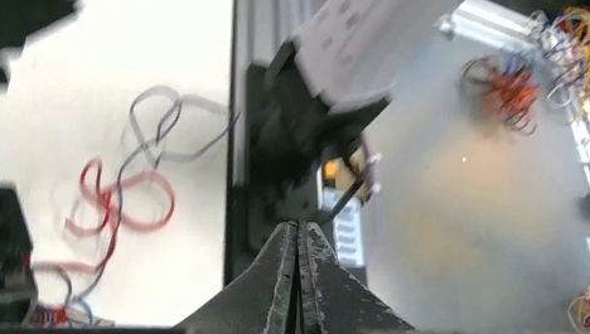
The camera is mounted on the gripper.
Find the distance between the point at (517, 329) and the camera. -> 55.7 cm
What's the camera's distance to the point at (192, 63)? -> 52.8 cm
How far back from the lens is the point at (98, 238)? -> 41.2 cm
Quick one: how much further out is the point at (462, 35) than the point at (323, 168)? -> 23.1 cm
